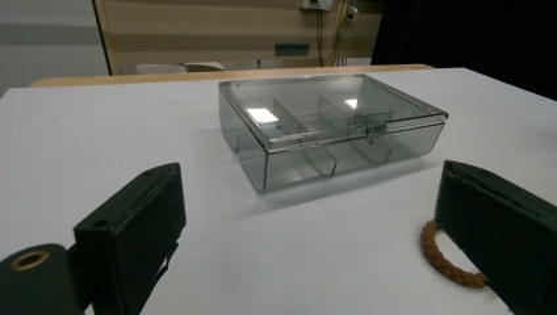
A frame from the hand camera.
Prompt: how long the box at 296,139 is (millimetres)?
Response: Measured along its longest side, the box at 296,139 is about 201 mm.

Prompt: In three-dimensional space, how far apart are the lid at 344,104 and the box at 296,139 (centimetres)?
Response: The vector from the lid at 344,104 to the box at 296,139 has a length of 16.1 cm.

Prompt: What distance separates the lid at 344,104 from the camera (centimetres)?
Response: From where the picture was taken, the lid at 344,104 is about 34.0 cm away.

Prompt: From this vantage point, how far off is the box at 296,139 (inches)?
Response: The box at 296,139 appears at a camera distance of 8.0 in.

